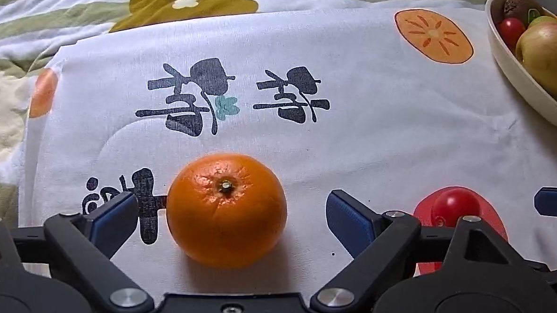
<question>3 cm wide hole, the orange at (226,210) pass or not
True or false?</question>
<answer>False</answer>
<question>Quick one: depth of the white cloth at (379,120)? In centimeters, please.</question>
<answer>The depth of the white cloth at (379,120) is 22.9 cm.</answer>
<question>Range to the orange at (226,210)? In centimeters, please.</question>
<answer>From the lens, the orange at (226,210) is about 14.8 cm away.</answer>
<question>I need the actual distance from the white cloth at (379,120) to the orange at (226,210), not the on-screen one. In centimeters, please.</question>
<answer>Going straight from the white cloth at (379,120) to the orange at (226,210) covers 13.8 cm.</answer>
